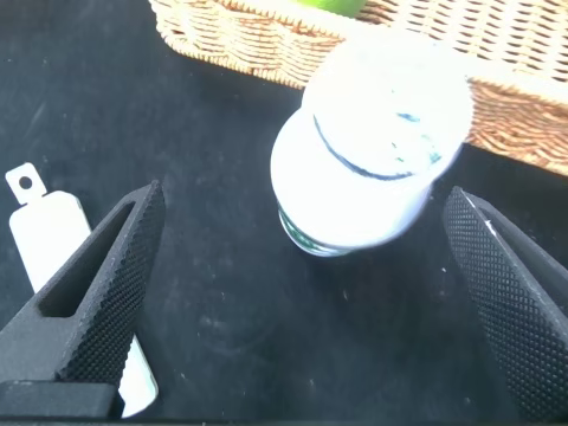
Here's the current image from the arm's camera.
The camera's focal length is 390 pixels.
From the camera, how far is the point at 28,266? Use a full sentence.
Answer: The camera sees the point at 28,266 at a depth of 205 mm.
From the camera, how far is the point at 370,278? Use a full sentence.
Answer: The camera sees the point at 370,278 at a depth of 210 mm.
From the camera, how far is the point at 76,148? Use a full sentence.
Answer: The camera sees the point at 76,148 at a depth of 225 mm.
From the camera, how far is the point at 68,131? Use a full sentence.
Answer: The camera sees the point at 68,131 at a depth of 227 mm.
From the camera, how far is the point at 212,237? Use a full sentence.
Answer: The camera sees the point at 212,237 at a depth of 215 mm.
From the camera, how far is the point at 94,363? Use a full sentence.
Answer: The camera sees the point at 94,363 at a depth of 77 mm.
